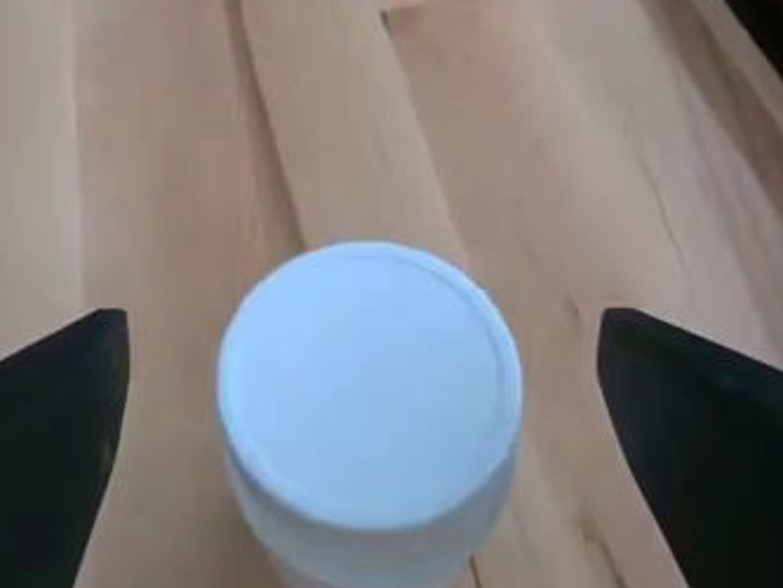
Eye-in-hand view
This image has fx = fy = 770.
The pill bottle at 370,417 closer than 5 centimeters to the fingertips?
yes
